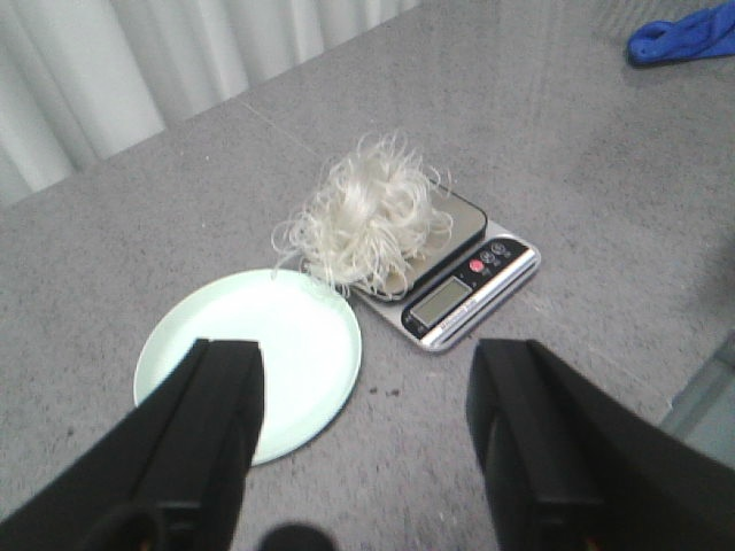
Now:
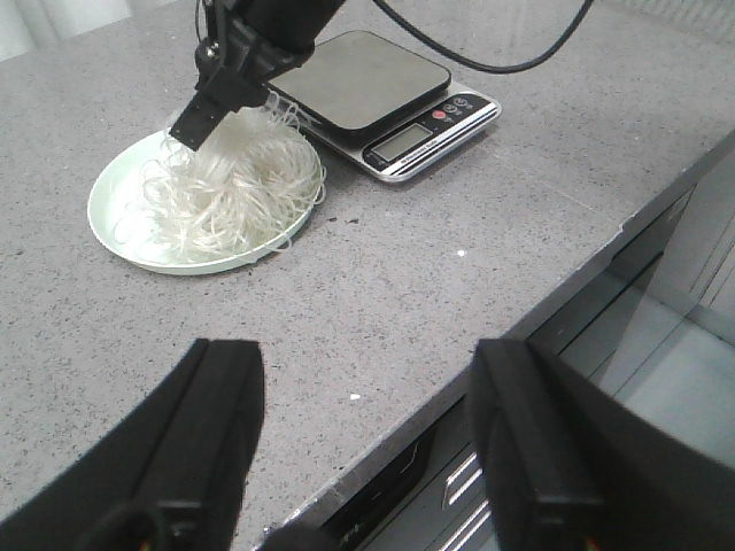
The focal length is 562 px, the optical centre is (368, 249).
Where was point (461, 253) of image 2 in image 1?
hidden
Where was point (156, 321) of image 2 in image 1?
hidden
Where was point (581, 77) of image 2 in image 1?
[620, 204]
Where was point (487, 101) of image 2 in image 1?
[525, 247]
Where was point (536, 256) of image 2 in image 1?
hidden
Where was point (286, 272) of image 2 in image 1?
[329, 459]
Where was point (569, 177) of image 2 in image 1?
[613, 337]
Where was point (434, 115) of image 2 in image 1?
[472, 266]
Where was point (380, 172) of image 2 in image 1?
[420, 341]
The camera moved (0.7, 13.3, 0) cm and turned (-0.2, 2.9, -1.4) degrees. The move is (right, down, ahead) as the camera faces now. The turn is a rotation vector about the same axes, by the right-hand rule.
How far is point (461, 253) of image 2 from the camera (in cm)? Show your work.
Same point in image 1: hidden, so can't triangulate
Depth ≈ 41.4 cm
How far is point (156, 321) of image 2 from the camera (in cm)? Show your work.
Same point in image 1: hidden, so can't triangulate
Depth ≈ 38.3 cm
